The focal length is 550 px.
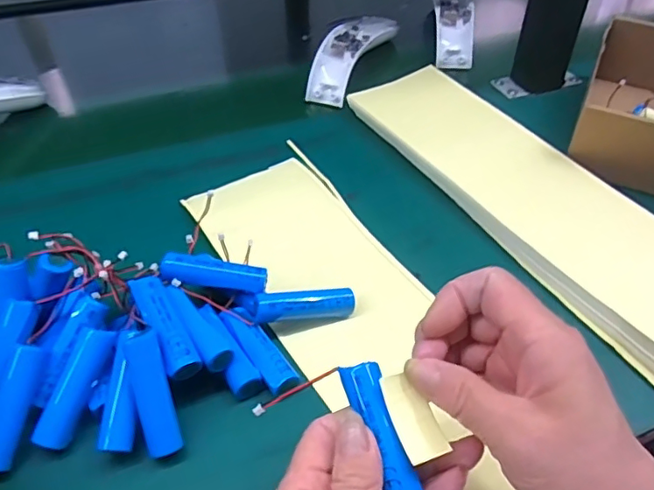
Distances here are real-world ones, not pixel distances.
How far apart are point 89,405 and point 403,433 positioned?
0.617 ft

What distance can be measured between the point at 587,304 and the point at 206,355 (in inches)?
10.04

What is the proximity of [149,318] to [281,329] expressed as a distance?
90mm

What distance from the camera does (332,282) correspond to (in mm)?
411

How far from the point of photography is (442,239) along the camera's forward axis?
42.5cm

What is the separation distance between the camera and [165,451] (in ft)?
1.01

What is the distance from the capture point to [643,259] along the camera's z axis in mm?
437

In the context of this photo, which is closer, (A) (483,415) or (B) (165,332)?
(A) (483,415)

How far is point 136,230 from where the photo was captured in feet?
1.42

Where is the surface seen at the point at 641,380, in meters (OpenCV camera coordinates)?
(0.200, 0.086, 0.337)

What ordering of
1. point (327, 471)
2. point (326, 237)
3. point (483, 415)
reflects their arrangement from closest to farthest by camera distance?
point (483, 415) < point (327, 471) < point (326, 237)

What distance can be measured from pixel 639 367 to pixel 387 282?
17.7 centimetres

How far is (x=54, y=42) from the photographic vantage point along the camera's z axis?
1657mm

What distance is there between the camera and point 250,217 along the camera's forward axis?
44.7cm

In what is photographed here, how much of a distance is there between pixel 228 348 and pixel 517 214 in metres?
0.32

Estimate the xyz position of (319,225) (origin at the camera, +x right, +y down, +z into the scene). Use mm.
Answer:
(-5, -16, 443)

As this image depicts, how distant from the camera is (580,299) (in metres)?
0.37

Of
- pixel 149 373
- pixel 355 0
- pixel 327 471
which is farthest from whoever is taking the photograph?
pixel 355 0

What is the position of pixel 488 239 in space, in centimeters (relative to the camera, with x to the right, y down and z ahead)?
(12.8, -0.5, 42.6)

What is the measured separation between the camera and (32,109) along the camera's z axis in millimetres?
591

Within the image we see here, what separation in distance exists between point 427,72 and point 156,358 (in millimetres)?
407

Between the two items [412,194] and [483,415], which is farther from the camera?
[412,194]

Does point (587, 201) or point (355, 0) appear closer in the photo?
point (587, 201)
